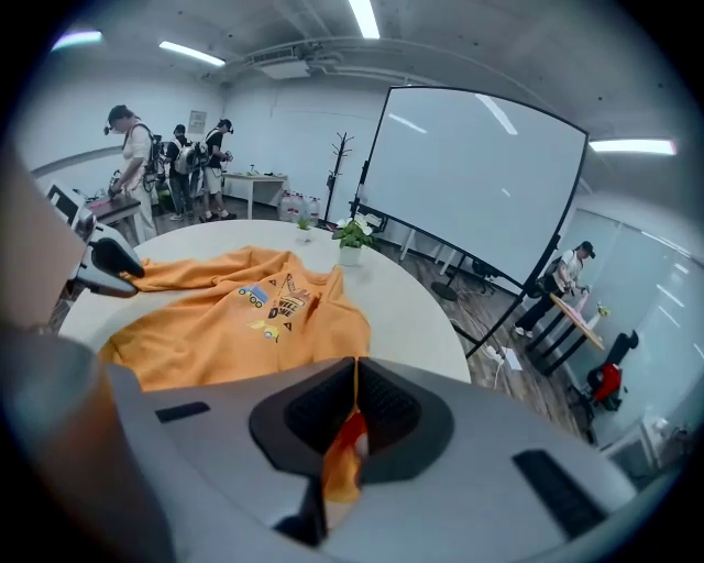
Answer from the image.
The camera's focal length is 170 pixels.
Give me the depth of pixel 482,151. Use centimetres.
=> 59.2 cm.
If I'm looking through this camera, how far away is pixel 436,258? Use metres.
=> 3.087 m.
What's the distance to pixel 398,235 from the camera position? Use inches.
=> 121.0 in.
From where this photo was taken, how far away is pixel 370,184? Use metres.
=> 1.076 m.
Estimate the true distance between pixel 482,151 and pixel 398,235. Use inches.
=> 98.1 in.
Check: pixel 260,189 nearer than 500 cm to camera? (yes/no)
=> Yes.
